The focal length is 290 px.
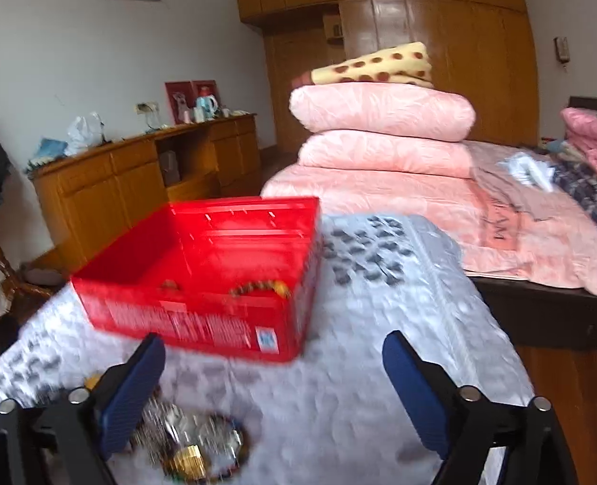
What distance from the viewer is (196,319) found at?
0.704 ft

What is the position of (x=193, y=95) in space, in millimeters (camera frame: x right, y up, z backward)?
(-1032, 1516, -2561)

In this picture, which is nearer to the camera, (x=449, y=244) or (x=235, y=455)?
(x=235, y=455)

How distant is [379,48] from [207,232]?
3317mm

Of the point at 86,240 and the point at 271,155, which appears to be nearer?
the point at 86,240

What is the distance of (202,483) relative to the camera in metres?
0.127

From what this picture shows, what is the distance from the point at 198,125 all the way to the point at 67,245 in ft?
4.322

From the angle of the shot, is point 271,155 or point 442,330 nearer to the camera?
point 442,330

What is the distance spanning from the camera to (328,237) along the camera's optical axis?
16.75 inches

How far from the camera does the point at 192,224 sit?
1.435ft

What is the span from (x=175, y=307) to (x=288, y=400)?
114 millimetres

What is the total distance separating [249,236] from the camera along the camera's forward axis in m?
0.428

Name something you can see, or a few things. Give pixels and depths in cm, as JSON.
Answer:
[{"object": "red box", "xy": [208, 281], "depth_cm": 34.1}]

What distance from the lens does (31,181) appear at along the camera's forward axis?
124.3 cm

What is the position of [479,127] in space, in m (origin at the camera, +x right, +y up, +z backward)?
(2.063, 1.297, -2.634)

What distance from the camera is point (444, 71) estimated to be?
99.26 inches

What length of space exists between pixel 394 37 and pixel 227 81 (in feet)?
6.623

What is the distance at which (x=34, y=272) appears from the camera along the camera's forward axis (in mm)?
1127
